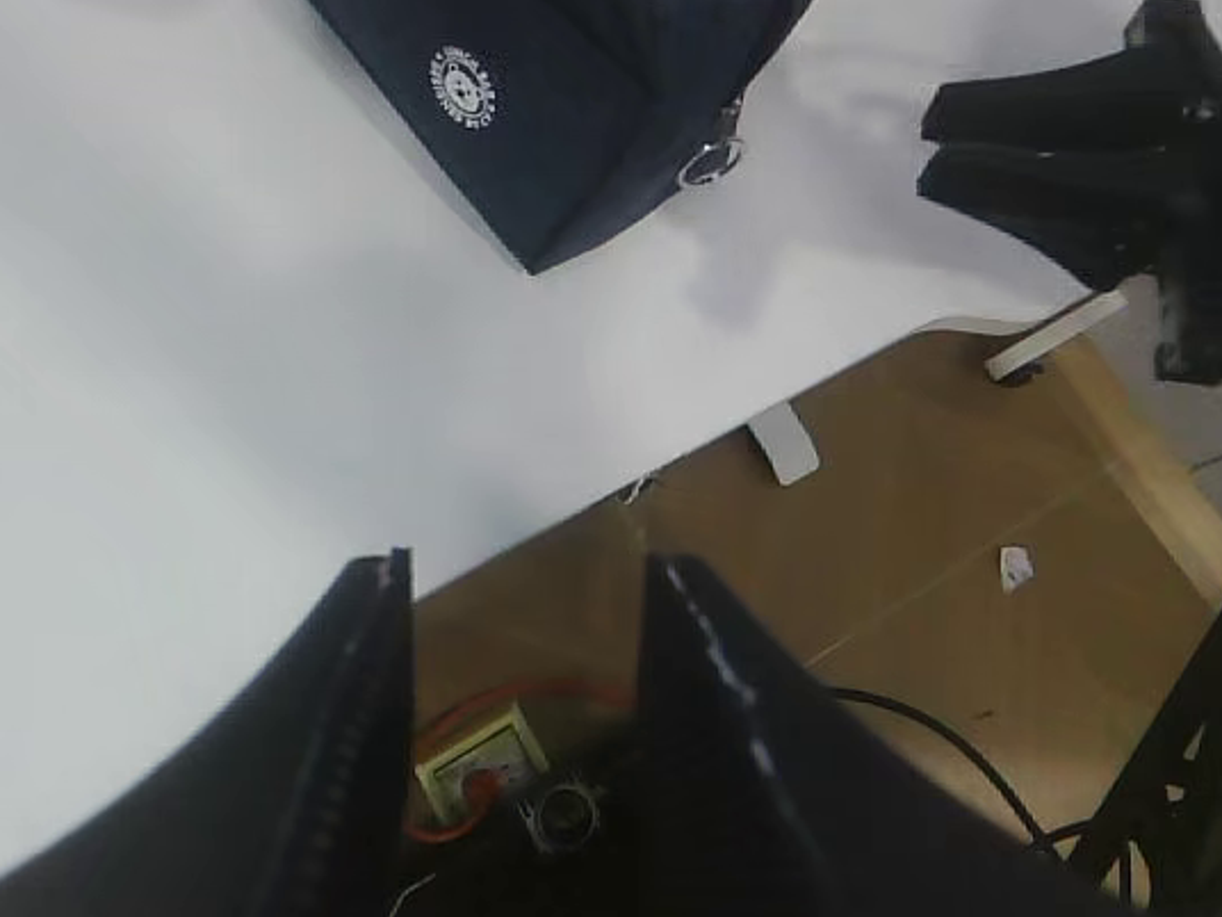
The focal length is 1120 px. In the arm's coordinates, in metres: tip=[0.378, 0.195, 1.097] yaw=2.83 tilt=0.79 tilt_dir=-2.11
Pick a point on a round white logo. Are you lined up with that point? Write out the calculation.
Round white logo: at (461, 85)
Where the gripper would land if lowered straight down: (315, 760)
Gap right in the image ≈ 0.033 m
Gap up in the image ≈ 0.248 m
Image right, in the arm's axes = (cos(yaw), sin(yaw)) = (cos(2.83), sin(2.83)) = (-0.952, 0.307)
Image up, in the arm's axes = (-sin(yaw), cos(yaw)) = (-0.307, -0.952)
Move = gap right × image right + gap up × image up = 0.033 × (-0.952, 0.307) + 0.248 × (-0.307, -0.952) = (-0.108, -0.226) m
Target = tip + move = (0.378, 0.195) + (-0.108, -0.226) = (0.270, -0.031) m
Distance to move = √((-0.108)² + (-0.226)²) = 0.250 m
Lined up (within 0.02 m)? 0.250 ≥ 0.02, so no
